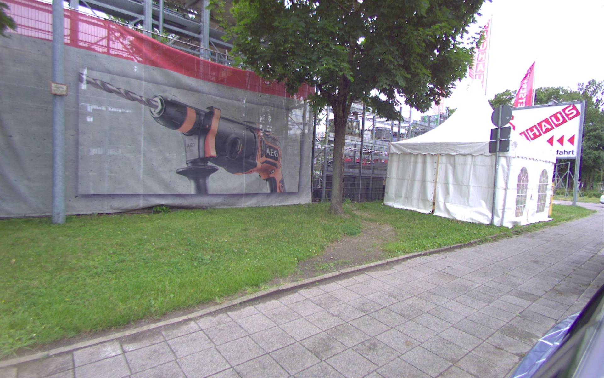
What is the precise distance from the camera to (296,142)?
10.1 metres

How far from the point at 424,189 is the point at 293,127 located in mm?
4868

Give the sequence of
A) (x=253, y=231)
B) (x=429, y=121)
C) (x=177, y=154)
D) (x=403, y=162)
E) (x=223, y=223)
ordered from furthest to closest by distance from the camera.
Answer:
(x=429, y=121)
(x=403, y=162)
(x=177, y=154)
(x=223, y=223)
(x=253, y=231)

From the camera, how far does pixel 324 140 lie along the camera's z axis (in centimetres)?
1099

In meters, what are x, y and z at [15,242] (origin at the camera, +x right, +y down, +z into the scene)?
(-4.04, 0.78, 4.47)

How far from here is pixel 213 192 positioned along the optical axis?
8.41 metres

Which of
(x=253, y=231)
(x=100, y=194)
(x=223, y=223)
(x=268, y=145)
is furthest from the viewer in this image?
(x=268, y=145)

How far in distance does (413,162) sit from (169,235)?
8.56 metres

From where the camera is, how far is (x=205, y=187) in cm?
825

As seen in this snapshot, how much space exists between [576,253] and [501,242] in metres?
1.28

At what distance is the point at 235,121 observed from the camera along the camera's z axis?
8.75 m

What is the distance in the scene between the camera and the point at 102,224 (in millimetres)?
5881

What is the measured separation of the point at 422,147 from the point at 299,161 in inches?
167

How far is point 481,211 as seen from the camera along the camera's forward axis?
29.8 ft

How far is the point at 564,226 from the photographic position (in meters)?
9.85

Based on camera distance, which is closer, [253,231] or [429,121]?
[253,231]

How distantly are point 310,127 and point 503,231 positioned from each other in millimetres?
6162

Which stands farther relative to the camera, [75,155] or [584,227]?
[584,227]

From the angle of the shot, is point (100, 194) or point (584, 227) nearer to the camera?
point (100, 194)

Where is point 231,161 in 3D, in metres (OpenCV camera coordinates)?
(-1.87, -0.65, 8.74)

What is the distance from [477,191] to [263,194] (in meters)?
6.35

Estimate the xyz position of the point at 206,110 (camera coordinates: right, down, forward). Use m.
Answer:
(-2.40, -1.90, 8.22)

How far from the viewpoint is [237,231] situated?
19.3 ft
